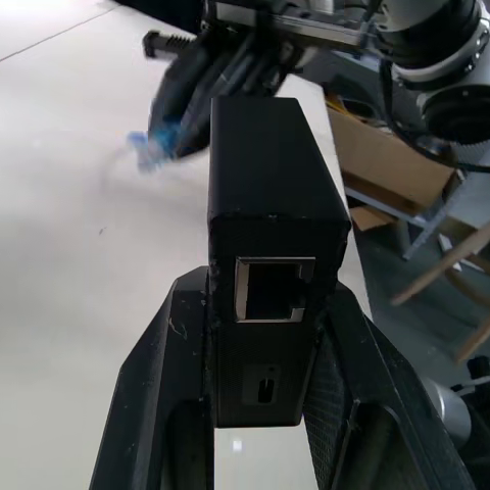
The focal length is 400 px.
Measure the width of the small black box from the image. 0.022 m
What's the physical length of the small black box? 0.078 m
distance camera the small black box 0.063 m
